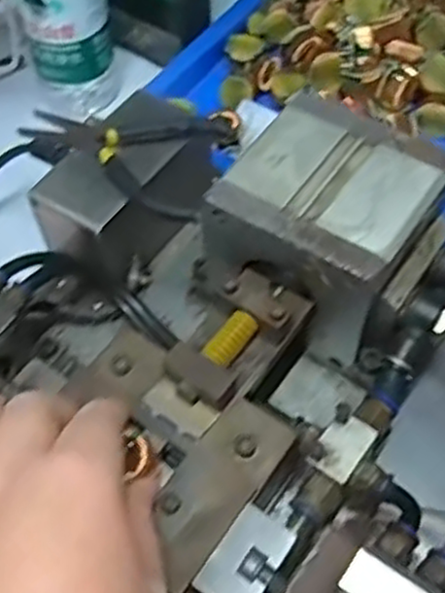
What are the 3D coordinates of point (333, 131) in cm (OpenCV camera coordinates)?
(5.6, -8.4, 37.2)

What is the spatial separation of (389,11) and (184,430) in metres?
0.393

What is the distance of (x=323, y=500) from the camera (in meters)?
0.322

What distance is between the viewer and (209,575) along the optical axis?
0.948 ft

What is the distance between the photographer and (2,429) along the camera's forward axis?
0.254 m

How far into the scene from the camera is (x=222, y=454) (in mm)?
317

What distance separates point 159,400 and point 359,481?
0.319 feet

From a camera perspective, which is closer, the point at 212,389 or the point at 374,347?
the point at 212,389

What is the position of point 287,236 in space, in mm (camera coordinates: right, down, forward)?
(29, -28, 339)

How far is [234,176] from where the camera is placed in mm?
358

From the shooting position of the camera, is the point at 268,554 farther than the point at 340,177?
No

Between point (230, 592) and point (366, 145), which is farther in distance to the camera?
point (366, 145)

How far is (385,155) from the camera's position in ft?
1.183

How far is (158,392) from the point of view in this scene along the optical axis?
337 mm

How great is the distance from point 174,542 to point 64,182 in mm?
207

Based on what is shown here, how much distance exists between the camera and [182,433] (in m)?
0.322

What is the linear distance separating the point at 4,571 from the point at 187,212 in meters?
0.212

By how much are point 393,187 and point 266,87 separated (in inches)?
9.87

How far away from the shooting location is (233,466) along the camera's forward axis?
1.026ft

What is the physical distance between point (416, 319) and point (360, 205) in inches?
2.55

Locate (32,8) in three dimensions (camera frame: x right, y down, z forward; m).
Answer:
(-0.134, -0.202, 0.501)

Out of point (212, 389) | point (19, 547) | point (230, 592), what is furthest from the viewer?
point (212, 389)

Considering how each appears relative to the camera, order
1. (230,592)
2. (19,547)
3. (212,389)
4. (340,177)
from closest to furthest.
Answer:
(19,547), (230,592), (212,389), (340,177)
